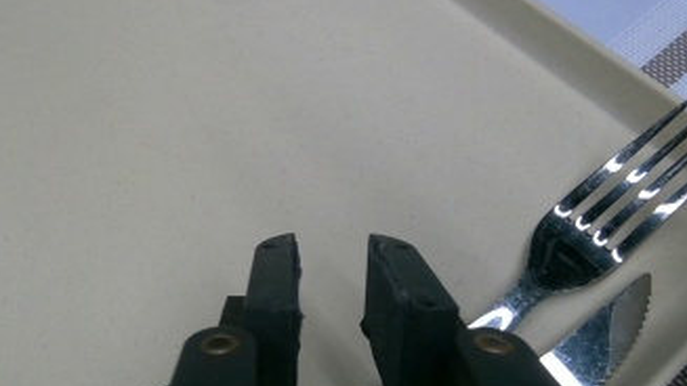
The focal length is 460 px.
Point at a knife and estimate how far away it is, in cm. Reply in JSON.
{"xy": [587, 357], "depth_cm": 12.0}
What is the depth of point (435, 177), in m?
0.147
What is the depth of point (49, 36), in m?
0.182
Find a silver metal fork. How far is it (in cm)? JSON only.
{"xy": [576, 254], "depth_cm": 13.2}
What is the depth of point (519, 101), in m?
0.154
